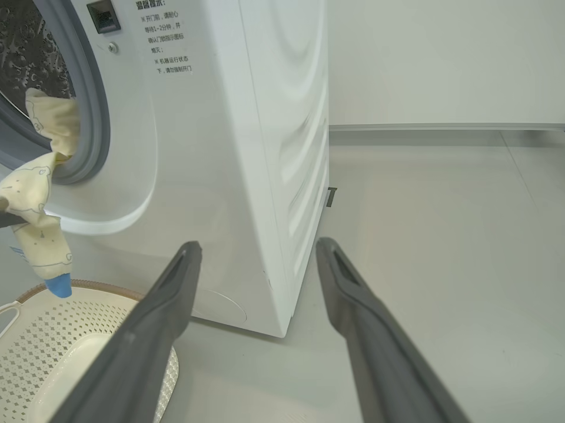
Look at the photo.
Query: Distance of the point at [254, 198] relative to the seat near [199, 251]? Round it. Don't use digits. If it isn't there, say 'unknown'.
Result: unknown
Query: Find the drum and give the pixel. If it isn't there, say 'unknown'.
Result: [7, 41]
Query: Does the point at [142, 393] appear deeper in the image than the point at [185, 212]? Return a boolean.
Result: false
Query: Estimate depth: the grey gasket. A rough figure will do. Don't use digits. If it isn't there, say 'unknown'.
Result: two hundred seventy-eight millimetres
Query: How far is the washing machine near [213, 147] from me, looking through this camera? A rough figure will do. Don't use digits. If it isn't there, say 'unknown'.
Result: two hundred forty-three millimetres
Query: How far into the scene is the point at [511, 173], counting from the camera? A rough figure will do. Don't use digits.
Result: seven hundred thirty-two millimetres
